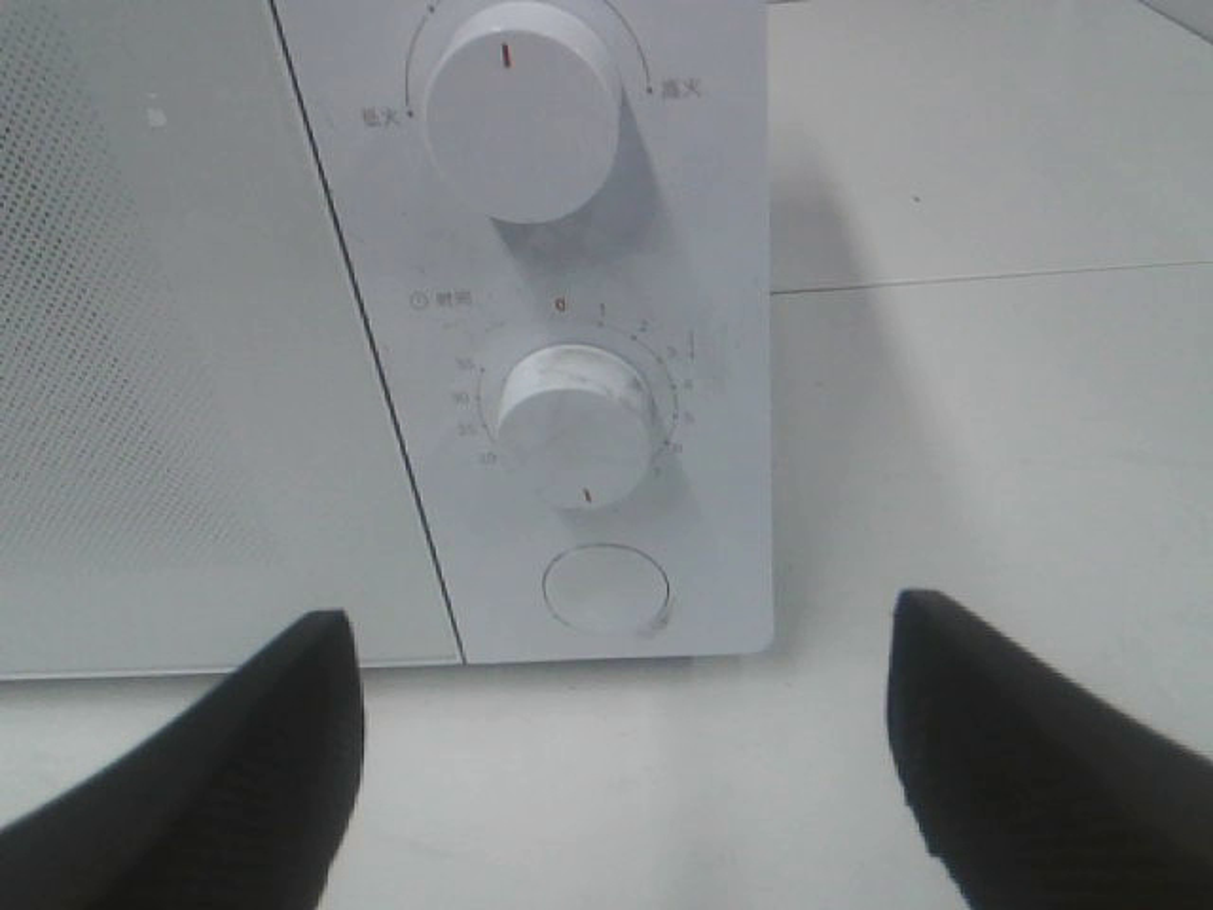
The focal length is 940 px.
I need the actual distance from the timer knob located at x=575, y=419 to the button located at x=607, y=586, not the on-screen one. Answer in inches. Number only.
3
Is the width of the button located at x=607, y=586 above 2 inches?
No
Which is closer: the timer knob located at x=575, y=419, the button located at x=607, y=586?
timer knob
